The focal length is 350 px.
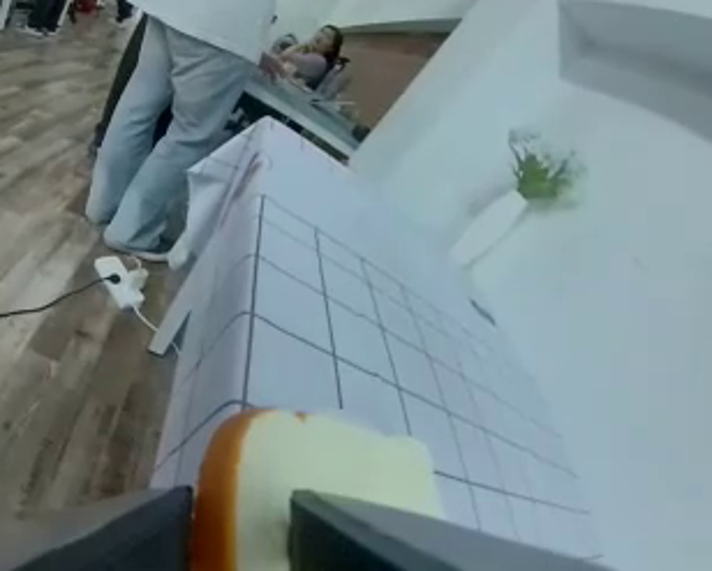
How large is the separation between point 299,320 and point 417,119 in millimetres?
1036

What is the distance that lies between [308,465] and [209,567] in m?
0.055

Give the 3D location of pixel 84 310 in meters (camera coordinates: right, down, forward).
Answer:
(-0.812, 0.067, 0.837)

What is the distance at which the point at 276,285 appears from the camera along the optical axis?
255 millimetres

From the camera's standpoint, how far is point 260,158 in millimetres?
449

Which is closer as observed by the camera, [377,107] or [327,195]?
[327,195]

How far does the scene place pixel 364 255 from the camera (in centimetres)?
43.6

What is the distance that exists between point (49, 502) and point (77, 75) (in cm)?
289.7

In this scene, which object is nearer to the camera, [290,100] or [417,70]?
[290,100]

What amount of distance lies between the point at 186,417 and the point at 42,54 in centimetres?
337.0

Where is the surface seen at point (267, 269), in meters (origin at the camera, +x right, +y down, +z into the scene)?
(-0.067, -0.013, 0.261)

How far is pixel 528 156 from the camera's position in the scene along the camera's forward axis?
78.3cm

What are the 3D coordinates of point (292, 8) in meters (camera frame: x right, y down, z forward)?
(-0.635, -3.935, 4.255)

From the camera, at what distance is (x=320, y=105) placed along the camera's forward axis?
4.995 feet

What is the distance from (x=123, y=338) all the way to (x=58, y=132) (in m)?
1.325

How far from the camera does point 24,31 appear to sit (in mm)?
1851

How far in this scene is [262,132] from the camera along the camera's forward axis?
570mm

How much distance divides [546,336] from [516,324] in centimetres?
7.5

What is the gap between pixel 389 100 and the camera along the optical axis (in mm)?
1968

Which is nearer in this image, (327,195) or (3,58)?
(327,195)

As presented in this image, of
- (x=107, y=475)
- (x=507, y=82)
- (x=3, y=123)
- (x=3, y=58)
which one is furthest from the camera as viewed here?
(x=3, y=58)

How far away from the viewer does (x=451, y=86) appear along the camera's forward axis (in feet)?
3.321

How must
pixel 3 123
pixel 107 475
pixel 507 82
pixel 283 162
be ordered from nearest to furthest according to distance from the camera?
pixel 283 162 → pixel 107 475 → pixel 507 82 → pixel 3 123
